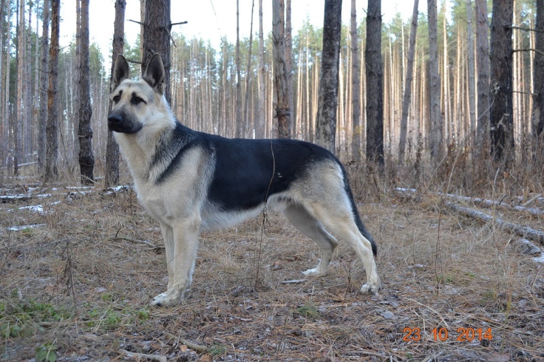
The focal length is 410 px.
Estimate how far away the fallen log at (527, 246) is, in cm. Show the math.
Endpoints: (515, 241), (540, 254)
Actual size ~ 34.0 cm
Size in the image = sqrt((540 - 515)**2 + (254 - 241)**2) = 28 px
Distance from the camera = focal length * actual size / size in the image = 410 * 34.0 / 28 = 497.9 cm
